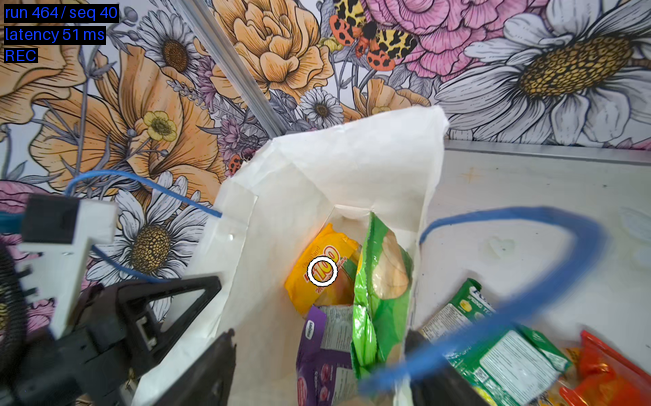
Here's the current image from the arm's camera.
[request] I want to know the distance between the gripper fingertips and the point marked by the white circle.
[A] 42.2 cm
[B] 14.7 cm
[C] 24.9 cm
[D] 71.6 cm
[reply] [C]
